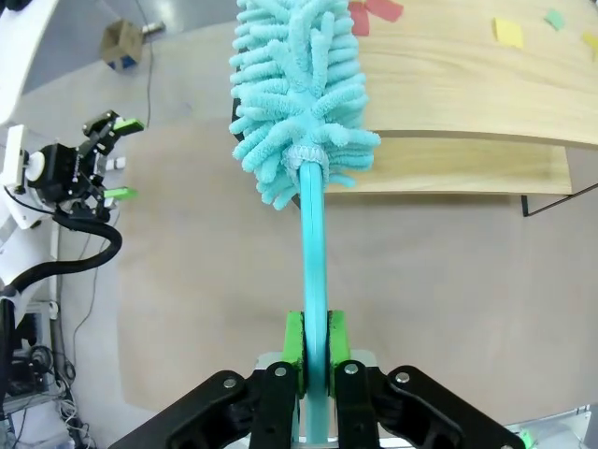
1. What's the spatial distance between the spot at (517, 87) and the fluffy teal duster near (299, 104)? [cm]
20.1
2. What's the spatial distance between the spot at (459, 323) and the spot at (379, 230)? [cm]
21.2
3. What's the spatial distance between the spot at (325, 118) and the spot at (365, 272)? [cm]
43.7
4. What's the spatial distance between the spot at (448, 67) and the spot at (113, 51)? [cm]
206.1
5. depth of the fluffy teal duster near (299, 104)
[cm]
13.8
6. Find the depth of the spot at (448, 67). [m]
0.223
